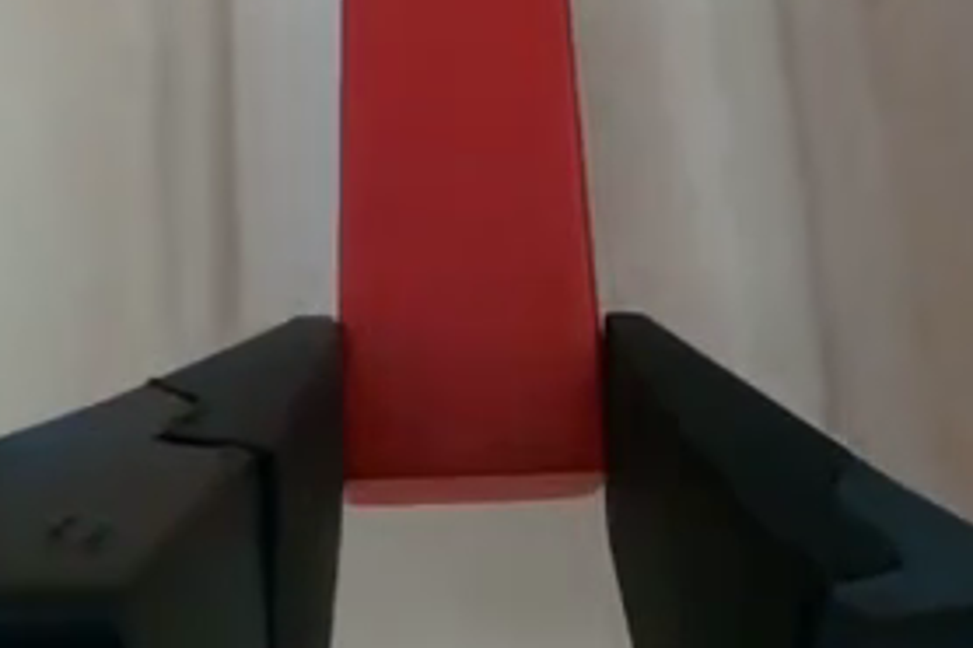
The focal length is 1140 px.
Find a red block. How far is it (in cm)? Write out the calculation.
Position in the image: (470, 306)
Endpoints: (340, 164), (581, 157)
Span in pixels = √((581 − 340)² + (164 − 157)²) = 241 px
Actual span ≈ 2.4 cm
Depth = focal length × actual span / span in pixels = 1140 × 2.4 / 241 = 11.4 cm
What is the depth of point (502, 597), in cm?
14.5
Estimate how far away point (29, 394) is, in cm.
16.7
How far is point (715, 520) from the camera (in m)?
0.08
